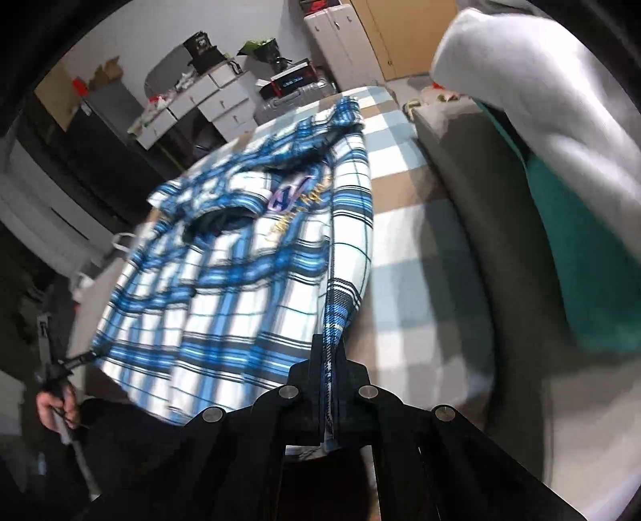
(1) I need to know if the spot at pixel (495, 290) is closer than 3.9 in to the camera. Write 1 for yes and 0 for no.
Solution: 0
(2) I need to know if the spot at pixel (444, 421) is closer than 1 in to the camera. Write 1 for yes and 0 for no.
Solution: 0
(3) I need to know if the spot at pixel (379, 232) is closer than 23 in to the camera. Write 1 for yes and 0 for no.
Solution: 1
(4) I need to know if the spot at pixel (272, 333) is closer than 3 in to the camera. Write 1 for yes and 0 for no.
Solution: 0
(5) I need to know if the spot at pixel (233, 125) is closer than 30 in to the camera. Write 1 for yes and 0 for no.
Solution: 0
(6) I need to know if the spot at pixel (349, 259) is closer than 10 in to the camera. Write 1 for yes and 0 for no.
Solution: 1
